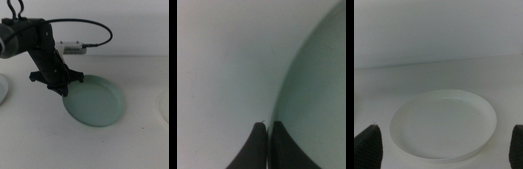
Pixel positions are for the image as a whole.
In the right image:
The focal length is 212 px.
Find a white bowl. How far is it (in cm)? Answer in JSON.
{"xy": [444, 122], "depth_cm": 37.9}
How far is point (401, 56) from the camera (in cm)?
64.0
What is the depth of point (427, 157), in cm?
31.5
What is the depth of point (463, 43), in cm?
61.3
